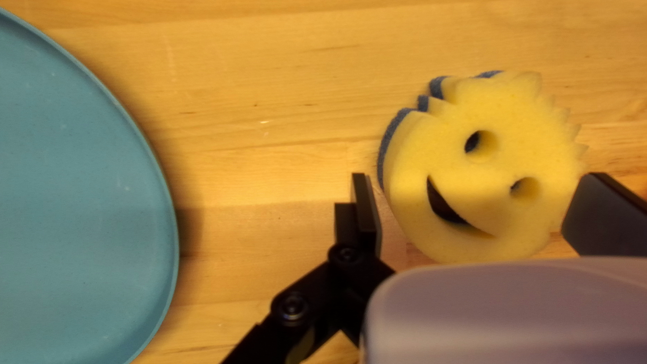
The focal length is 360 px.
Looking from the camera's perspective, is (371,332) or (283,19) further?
(283,19)

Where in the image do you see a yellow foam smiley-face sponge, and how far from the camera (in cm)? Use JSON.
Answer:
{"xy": [501, 107], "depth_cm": 17.0}

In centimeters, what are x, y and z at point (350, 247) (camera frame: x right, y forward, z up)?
(0.8, 10.5, -1.8)

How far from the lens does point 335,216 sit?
12.7 cm

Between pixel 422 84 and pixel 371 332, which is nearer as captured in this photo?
pixel 371 332

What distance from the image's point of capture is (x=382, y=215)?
228mm

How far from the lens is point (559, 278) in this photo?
7.4cm

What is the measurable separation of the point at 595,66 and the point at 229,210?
22.9 cm

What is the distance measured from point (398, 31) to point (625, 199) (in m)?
0.13

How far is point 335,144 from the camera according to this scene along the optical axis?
212 millimetres

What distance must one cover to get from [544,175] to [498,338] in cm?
14.5

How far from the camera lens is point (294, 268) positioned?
238 millimetres

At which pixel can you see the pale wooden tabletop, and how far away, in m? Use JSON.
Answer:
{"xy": [263, 74], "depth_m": 0.199}

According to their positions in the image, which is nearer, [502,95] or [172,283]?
[502,95]

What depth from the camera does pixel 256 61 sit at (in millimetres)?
197

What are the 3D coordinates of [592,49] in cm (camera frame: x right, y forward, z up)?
(15.0, 20.0, 7.7)

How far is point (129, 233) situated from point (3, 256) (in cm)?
8.3

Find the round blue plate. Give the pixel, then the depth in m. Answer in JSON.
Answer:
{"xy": [81, 195], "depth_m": 0.214}

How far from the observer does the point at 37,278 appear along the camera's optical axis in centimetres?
23.1

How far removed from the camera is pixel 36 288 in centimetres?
23.3
